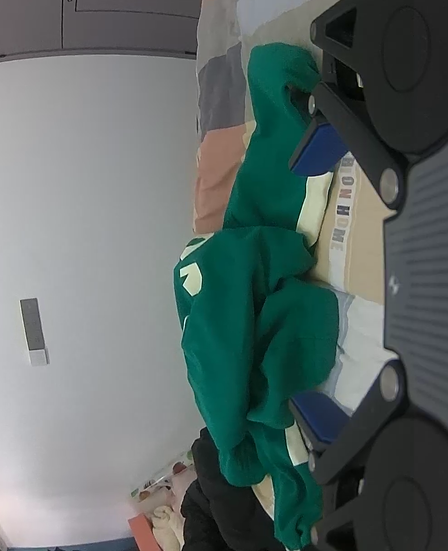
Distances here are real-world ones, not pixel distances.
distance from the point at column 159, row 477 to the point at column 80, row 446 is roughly 0.5 meters
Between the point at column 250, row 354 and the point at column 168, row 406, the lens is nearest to the point at column 250, row 354.
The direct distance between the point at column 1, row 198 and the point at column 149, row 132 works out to 0.8 meters.
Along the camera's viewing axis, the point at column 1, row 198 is 1.3 meters out.
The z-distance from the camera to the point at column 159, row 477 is 1.7 meters.
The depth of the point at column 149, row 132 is 1.5 meters.
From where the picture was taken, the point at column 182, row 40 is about 1.4 meters away.
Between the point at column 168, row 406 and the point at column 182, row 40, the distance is 1.9 meters.
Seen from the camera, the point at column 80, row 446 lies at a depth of 1.5 meters.
